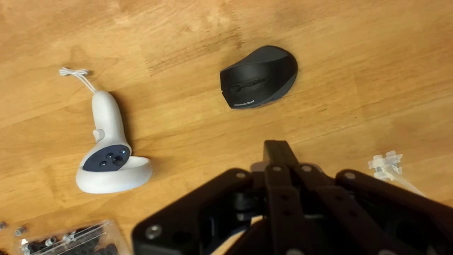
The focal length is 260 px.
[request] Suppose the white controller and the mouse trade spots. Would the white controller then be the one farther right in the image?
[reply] yes
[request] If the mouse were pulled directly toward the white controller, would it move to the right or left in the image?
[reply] left
